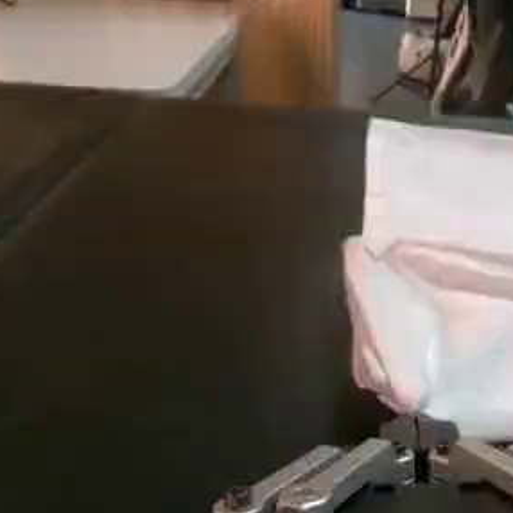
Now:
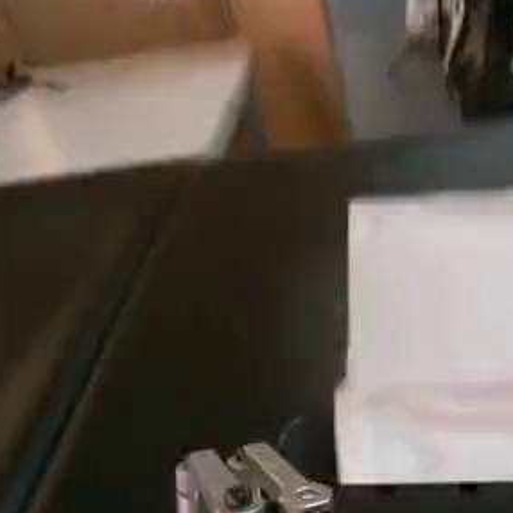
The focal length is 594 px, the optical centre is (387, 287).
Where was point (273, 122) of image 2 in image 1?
[251, 98]
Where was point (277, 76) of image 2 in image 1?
[264, 47]
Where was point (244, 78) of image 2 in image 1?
[230, 36]
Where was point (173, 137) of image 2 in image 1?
[136, 70]
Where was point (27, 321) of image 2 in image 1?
out of view
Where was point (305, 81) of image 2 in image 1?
[295, 58]
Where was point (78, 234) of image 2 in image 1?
out of view
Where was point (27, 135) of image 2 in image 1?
out of view
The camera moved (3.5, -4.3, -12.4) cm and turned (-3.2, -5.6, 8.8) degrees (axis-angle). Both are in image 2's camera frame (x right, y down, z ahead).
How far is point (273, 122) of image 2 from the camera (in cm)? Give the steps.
In image 1: (251, 98)
Lens distortion: small
Without the rotation = (251, 98) rotated by (3.2, 5.6, -8.8) degrees = (279, 84)
Parallax in y = 84 - 122 = -38 px
Pixels from centre = 84 - 287 = -203 px
Depth = (focal length × move down - pixels from centre × move ahead) / parallax = (594 × (-4.3) - (-203) × (-12.4)) / (-38) = (-2554.2 - 2517.2) / (-38) = -5071.4 / (-38) = 133.5 cm
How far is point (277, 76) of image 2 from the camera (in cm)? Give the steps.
In image 1: (264, 47)
Lens distortion: small
Without the rotation = (264, 47) rotated by (3.2, 5.6, -8.8) degrees = (283, 30)
Parallax in y = 30 - 76 = -46 px
Pixels from centre = 30 - 287 = -257 px
Depth = (focal length × move down - pixels from centre × move ahead) / parallax = (594 × (-4.3) - (-257) × (-12.4)) / (-46) = (-2554.2 - 3186.8) / (-46) = -5741 / (-46) = 124.8 cm
